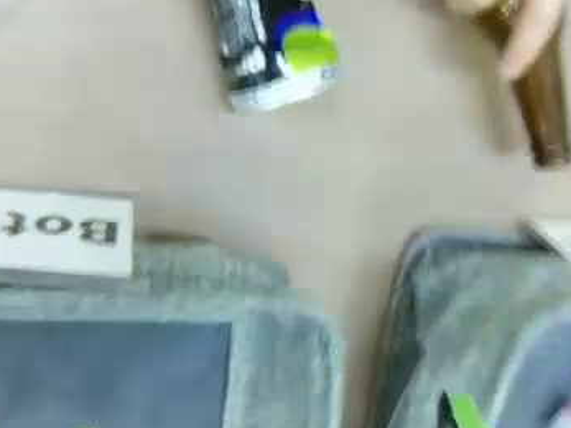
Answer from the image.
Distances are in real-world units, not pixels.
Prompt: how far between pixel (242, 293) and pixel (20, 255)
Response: Looks like 10 cm.

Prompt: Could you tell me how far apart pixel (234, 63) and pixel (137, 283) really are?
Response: Straight line: 11 cm.

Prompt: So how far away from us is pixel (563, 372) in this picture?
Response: Roughly 41 cm from the viewpoint.

